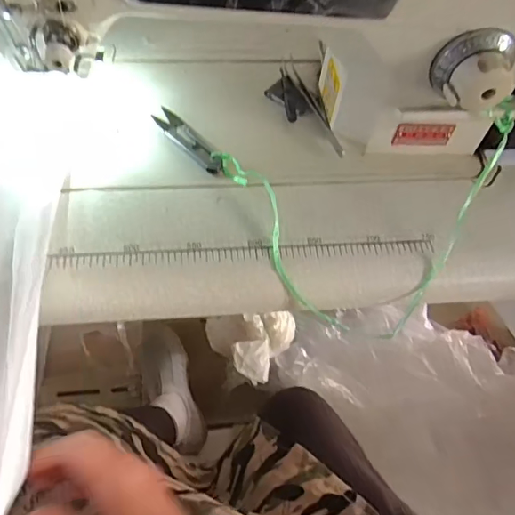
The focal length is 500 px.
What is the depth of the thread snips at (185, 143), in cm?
46.4
